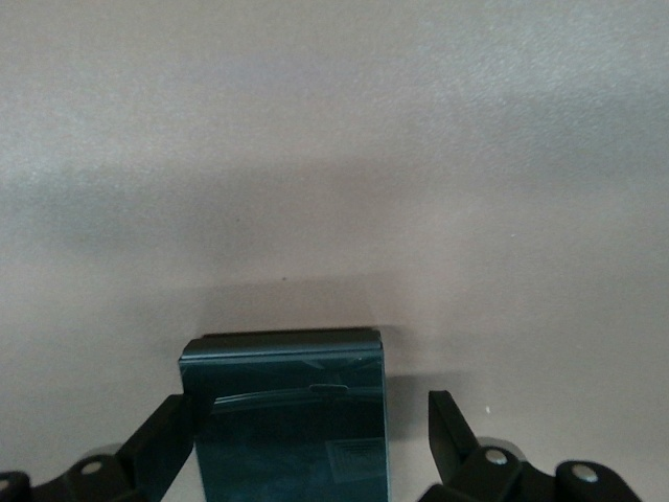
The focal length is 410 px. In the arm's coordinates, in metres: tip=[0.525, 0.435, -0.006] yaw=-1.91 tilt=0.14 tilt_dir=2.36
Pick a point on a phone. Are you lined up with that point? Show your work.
Phone: at (287, 419)
Where the gripper would land: (310, 399)
Error right in the image ≈ -0.005 m
Error up in the image ≈ 0.007 m, ignoring height (the point only appears below the landing spot because of the viewpoint)
Image right, in the arm's axes = (cos(yaw), sin(yaw)) = (cos(-1.91), sin(-1.91)) = (-0.333, -0.943)
Image up, in the arm's axes = (-sin(yaw), cos(yaw)) = (0.943, -0.333)
Move = error right × image right + error up × image up = -0.005 × (-0.333, -0.943) + 0.007 × (0.943, -0.333) = (0.008, 0.002) m
Target = tip + move = (0.525, 0.435) + (0.008, 0.002) = (0.533, 0.437) m
Distance to move = √(0.008² + 0.002²) = 0.008 m
Lined up (within 0.02 m)? 0.008 < 0.02, so yes
